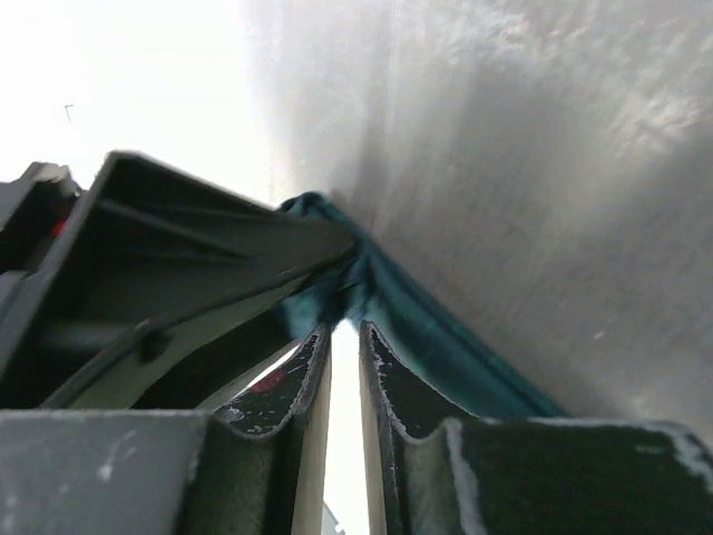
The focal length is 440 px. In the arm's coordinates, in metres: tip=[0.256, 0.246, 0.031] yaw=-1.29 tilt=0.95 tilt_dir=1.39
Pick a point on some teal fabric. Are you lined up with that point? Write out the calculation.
Teal fabric: pixel (370, 289)
Spot straight below the gripper: (377, 315)
Error right in the image ≈ -0.004 m
Error up in the image ≈ 0.009 m
Image right, in the arm's axes = (cos(yaw), sin(yaw)) = (cos(-1.29), sin(-1.29)) = (0.277, -0.961)
Image up, in the arm's axes = (-sin(yaw), cos(yaw)) = (0.961, 0.277)
Move = error right × image right + error up × image up = -0.004 × (0.277, -0.961) + 0.009 × (0.961, 0.277) = (0.008, 0.006) m
New position = tip + move = (0.256, 0.246) + (0.008, 0.006) = (0.264, 0.252) m
Distance to move = √(0.008² + 0.006²) = 0.010 m
Lined up (within 0.02 m)? 0.010 < 0.02, so yes
